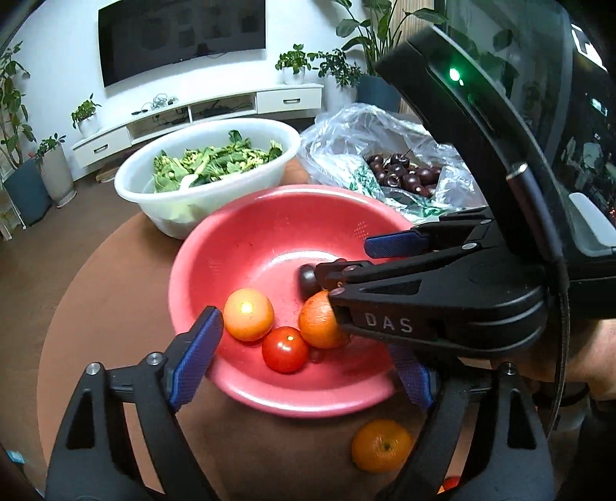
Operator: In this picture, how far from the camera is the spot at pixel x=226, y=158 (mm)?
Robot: 269 mm.
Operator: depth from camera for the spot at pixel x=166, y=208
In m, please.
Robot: 0.193 m.
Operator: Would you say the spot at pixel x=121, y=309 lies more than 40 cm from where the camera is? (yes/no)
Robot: No.
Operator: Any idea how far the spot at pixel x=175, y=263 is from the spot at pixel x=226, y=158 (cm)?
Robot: 16.6 cm.
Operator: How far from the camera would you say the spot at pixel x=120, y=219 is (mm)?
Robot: 1043 mm.
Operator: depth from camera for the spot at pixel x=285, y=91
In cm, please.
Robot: 148.7 cm.
